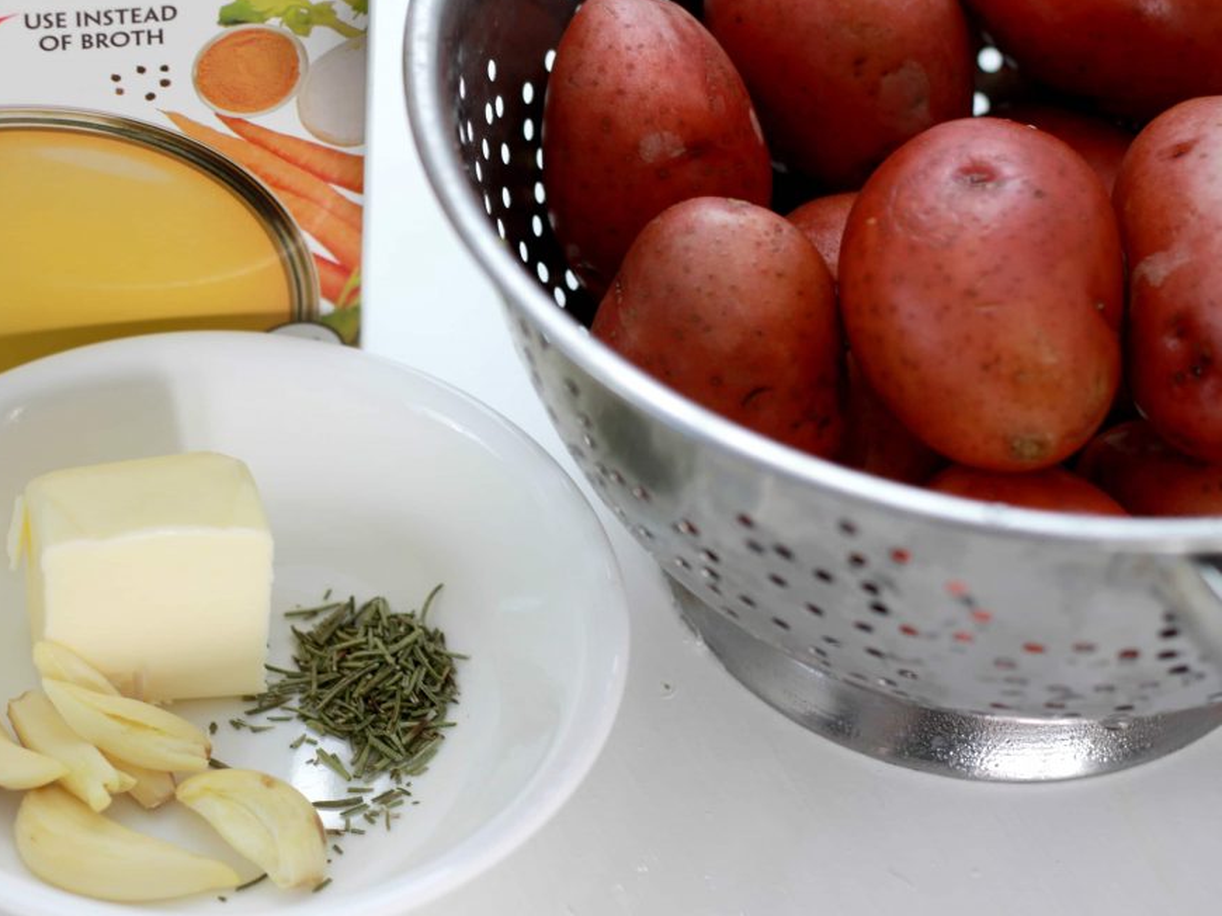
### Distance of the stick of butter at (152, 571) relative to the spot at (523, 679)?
Around 2.7 in

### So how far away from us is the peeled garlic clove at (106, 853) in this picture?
Around 17.1 in

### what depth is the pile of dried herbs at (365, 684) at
Around 18.9 in

